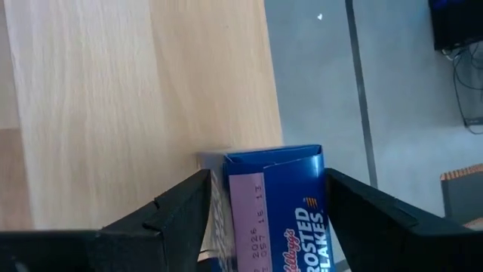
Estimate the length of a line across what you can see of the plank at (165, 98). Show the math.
Actual size: about 19.2 cm
Edge pixels: (20, 117), (274, 85)
Size in the image = sqrt((274 - 20)^2 + (117 - 85)^2) = 256 px
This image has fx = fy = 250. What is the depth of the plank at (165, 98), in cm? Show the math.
Distance from the camera = focal length * actual size / size in the image = 250 * 19.2 / 256 = 18.8 cm
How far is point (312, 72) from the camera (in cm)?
154.0
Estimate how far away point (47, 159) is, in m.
0.160
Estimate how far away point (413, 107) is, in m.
1.945
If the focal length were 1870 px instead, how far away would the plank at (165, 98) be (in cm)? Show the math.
Distance from the camera = focal length * actual size / size in the image = 1870 * 19.2 / 256 = 140.2 cm
